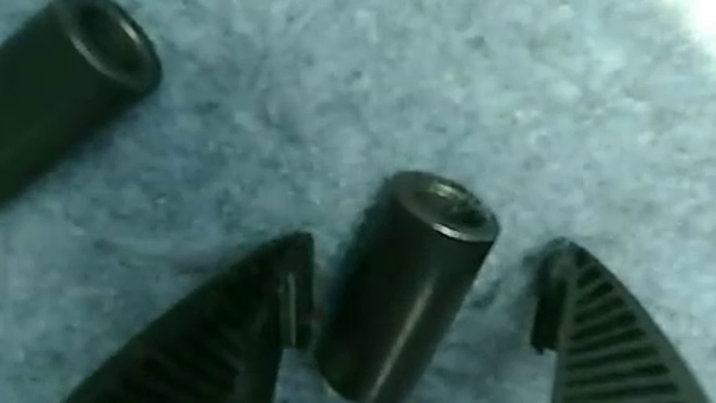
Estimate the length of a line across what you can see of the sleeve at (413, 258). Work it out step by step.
Physical span ≈ 3.7 cm
Edges: (341, 394), (455, 182)
Apparent span = √((455 − 341)² + (394 − 182)²) = 241 px
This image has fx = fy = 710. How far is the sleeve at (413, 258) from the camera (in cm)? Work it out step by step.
Distance from the camera = focal length × physical span ÷ apparent span = 710 × 3.7 ÷ 241 = 10.9 cm
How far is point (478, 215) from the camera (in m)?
0.108
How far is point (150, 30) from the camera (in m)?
0.105
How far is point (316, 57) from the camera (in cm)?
10.6
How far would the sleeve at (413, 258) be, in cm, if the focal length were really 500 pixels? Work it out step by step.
Distance from the camera = focal length × physical span ÷ apparent span = 500 × 3.7 ÷ 241 = 7.7 cm
